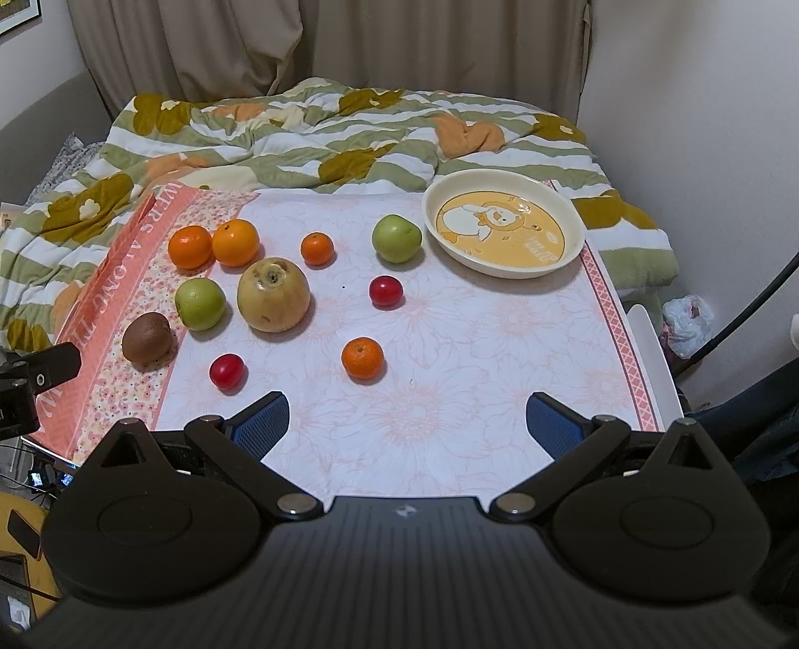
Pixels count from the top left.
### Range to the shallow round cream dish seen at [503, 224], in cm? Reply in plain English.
Along the camera's viewing axis, the shallow round cream dish seen at [503, 224] is 45.4 centimetres out.

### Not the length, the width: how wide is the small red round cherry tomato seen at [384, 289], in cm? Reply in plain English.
The breadth of the small red round cherry tomato seen at [384, 289] is about 3.3 centimetres.

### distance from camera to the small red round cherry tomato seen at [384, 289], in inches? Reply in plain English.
The small red round cherry tomato seen at [384, 289] lies at roughly 14.3 inches from the camera.

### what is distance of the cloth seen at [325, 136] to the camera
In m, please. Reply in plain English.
In this image, the depth of the cloth seen at [325, 136] is roughly 0.998 metres.

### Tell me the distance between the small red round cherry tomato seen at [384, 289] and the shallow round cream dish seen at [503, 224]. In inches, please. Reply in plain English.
Measured point to point, the small red round cherry tomato seen at [384, 289] and the shallow round cream dish seen at [503, 224] are 7.6 inches apart.

